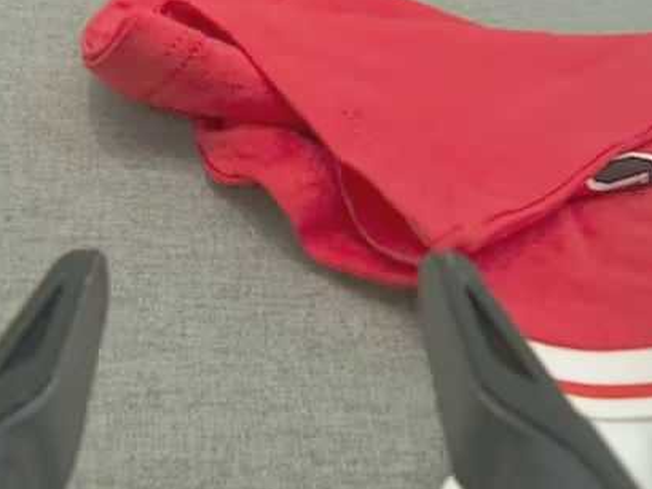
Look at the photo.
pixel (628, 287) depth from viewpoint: 20 cm
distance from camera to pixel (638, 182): 22 cm
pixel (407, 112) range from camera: 21 cm
